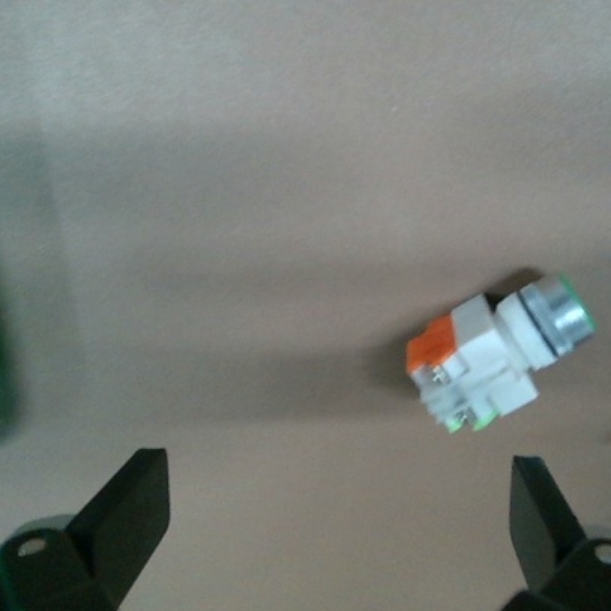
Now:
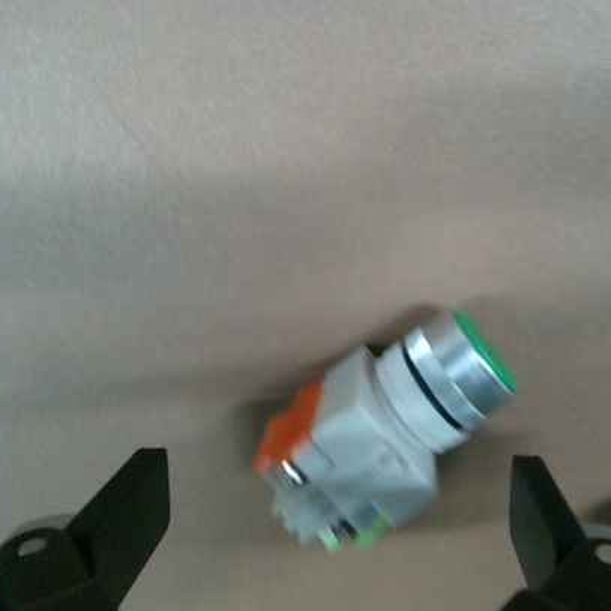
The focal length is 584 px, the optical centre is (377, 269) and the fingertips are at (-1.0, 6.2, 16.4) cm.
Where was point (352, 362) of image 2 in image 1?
[475, 304]
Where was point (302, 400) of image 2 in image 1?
[433, 328]
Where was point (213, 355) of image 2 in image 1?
[368, 290]
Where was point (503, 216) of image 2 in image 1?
[587, 194]
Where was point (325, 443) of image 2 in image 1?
[466, 356]
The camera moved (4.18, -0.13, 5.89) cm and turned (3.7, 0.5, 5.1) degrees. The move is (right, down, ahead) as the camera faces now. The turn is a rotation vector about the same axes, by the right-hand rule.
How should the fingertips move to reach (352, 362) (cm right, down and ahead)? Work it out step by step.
Same point in image 1: (475, 304)
Lens distortion: small
With the camera's turn undone = (475, 304) rotated by (-3.7, -0.5, -5.1) degrees = (475, 333)
Parallax in x = 475 - 352 = 123 px
Pixels from centre = 475 - 377 = 98 px
Depth = (focal length * move right - pixels from centre * move ahead) / parallax = (584 * 4.18 - 98 * 5.89) / 123 = (2441.12 - 577.22) / 123 = 1863.9 / 123 = 15.2 cm
Right of the camera = (x - centre x) * depth / focal length = (352 - 377) * 15.2 / 584 = -0.7 cm
Down from the camera = (y - centre y) * depth / focal length = (362 - 269) * 15.2 / 584 = 2.4 cm
Offset = (right, down, depth) - fingertips = (-0.7, 2.4, 15.2) - (-1.0, 6.2, 16.4) = (0.3, -3.8, -1.2) cm
Between the fingers? no
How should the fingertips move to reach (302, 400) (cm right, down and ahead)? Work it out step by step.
Same point in image 1: (433, 328)
Lens distortion: small
With the camera's turn undone = (433, 328) rotated by (-3.7, -0.5, -5.1) degrees = (435, 361)
Parallax in x = 435 - 302 = 133 px
Pixels from centre = 435 - 377 = 58 px
Depth = (focal length * move right - pixels from centre * move ahead) / parallax = (584 * 4.18 - 58 * 5.89) / 133 = (2441.12 - 341.62) / 133 = 2099.5 / 133 = 15.8 cm
Right of the camera = (x - centre x) * depth / focal length = (302 - 377) * 15.8 / 584 = -2.0 cm
Down from the camera = (y - centre y) * depth / focal length = (400 - 269) * 15.8 / 584 = 3.5 cm
Offset = (right, down, depth) - fingertips = (-2.0, 3.5, 15.8) - (-1.0, 6.2, 16.4) = (-1.0, -2.7, -0.6) cm
Between the fingers? no
